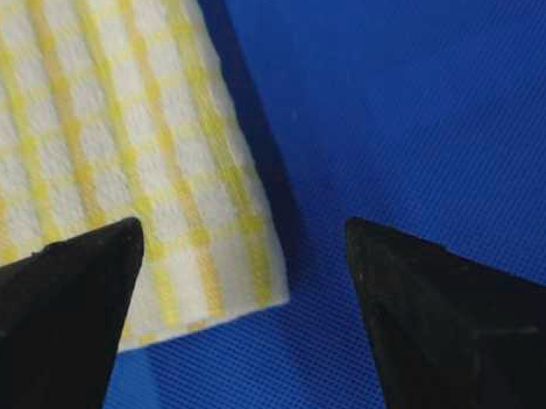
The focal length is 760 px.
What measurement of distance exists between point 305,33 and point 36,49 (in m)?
0.074

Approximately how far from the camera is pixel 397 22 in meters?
0.202

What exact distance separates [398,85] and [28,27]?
4.03 inches

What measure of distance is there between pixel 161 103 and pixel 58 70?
0.032 meters

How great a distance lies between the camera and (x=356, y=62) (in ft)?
0.662

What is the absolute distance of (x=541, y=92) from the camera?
0.196m

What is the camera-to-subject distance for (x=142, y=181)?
196mm

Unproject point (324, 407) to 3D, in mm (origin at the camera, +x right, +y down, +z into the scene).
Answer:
(13, 51, 192)

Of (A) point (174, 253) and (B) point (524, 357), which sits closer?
(B) point (524, 357)

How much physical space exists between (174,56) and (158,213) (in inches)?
1.63

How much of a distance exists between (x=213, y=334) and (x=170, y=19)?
0.275 ft

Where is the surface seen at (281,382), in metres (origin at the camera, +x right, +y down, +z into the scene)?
(0.002, 0.046, 0.193)

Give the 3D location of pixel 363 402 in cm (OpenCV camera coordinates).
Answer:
(2.3, 5.0, 19.1)

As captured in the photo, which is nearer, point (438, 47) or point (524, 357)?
point (524, 357)

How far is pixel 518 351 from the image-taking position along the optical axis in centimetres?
8.2

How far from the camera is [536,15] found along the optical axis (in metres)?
0.199

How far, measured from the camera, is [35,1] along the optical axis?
208 millimetres

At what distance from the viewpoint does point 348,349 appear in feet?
0.633

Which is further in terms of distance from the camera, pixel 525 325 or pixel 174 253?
pixel 174 253

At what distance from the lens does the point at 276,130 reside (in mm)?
202
